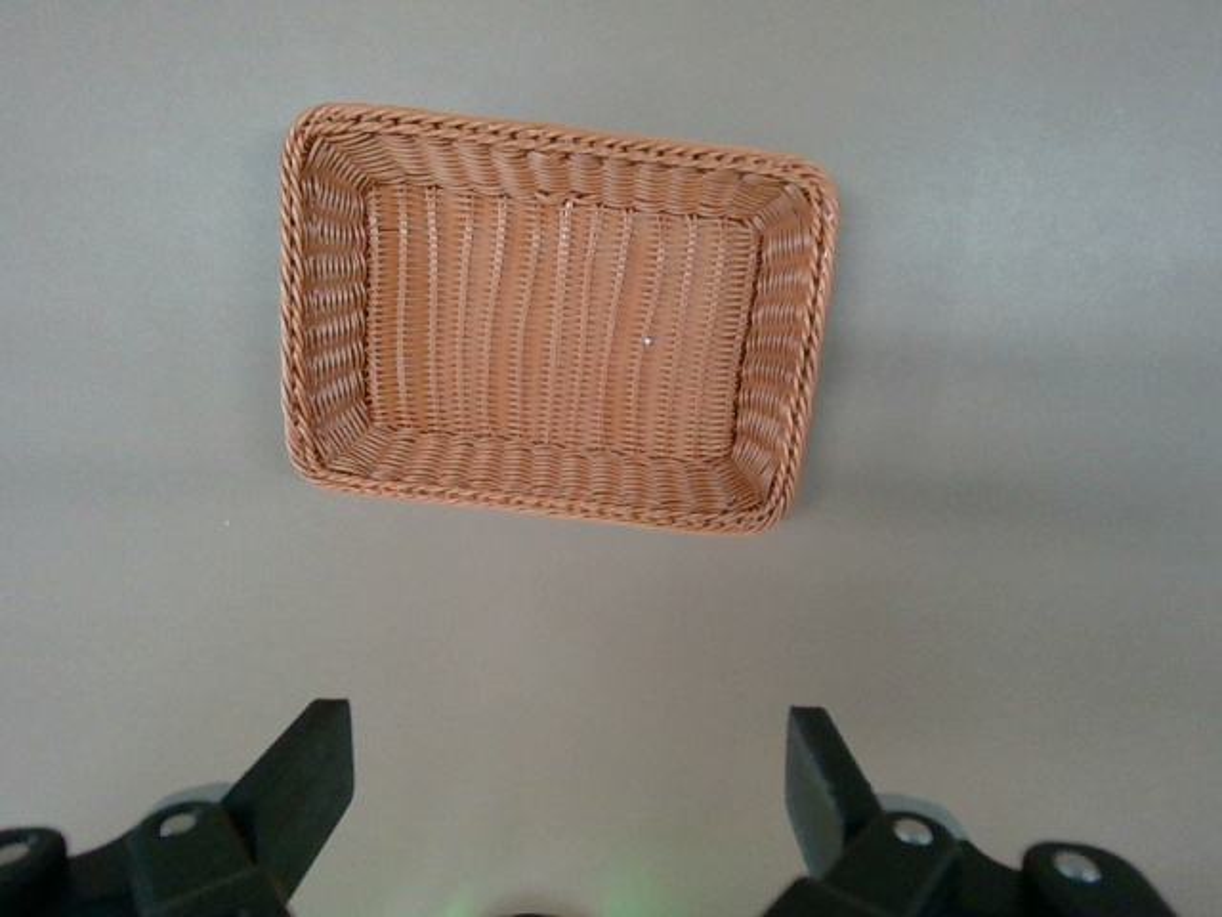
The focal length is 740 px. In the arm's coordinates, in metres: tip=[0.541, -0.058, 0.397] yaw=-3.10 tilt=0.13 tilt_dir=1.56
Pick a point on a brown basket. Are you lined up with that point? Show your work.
Brown basket: at (554, 136)
Where the gripper would land: (606, 434)
Offset right in the image ~ -0.024 m
Offset up in the image ~ 0.195 m
Image right, in the arm's axes = (cos(yaw), sin(yaw)) = (cos(-3.10), sin(-3.10)) = (-0.999, -0.042)
Image up, in the arm's axes = (-sin(yaw), cos(yaw)) = (0.042, -0.999)
Move = offset right * image right + offset up * image up = -0.024 * (-0.999, -0.042) + 0.195 * (0.042, -0.999) = (0.032, -0.194) m
New position = tip + move = (0.541, -0.058) + (0.032, -0.194) = (0.573, -0.252) m
Length of the move = sqrt(0.032**2 + (-0.194)**2) = 0.197 m
Lined up (within 0.02 m)? 0.197 >= 0.02, so no
